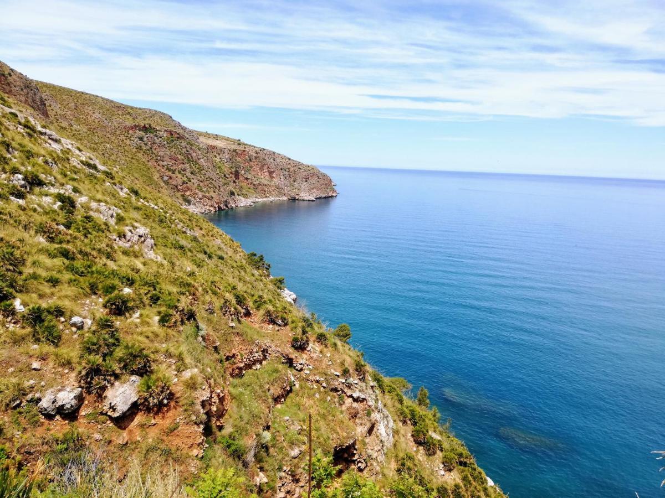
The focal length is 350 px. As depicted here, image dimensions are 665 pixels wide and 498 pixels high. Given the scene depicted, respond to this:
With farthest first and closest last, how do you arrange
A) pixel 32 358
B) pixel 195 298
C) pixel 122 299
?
1. pixel 195 298
2. pixel 122 299
3. pixel 32 358

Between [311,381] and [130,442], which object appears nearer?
[130,442]

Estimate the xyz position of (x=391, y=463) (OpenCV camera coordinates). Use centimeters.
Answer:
(434, 1580, 2584)

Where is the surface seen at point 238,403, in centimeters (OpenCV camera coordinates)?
(-522, 860, 1952)

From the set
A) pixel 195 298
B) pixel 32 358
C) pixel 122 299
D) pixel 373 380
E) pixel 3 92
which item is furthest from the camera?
pixel 3 92

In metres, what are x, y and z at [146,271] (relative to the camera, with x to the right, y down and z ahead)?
(-11.24, 1.36, 21.23)

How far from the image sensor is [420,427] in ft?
101

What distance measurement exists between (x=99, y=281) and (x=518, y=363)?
50419mm

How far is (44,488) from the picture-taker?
33.2ft

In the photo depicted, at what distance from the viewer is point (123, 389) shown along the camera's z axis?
1388 centimetres

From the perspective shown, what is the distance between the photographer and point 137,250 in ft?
79.7

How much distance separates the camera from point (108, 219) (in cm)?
2527

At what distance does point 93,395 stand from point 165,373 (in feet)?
8.59

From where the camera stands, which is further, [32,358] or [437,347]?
[437,347]

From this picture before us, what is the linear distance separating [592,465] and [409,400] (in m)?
18.2

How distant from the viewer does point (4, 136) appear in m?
23.5

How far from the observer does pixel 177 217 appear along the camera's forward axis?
42531mm

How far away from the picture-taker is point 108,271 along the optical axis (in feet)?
61.5

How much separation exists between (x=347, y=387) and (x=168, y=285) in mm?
14701

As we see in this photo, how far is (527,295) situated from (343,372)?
5565cm

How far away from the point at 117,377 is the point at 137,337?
6.60 ft

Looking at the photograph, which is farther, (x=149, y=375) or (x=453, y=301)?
(x=453, y=301)

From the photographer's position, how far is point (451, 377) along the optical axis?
45469mm
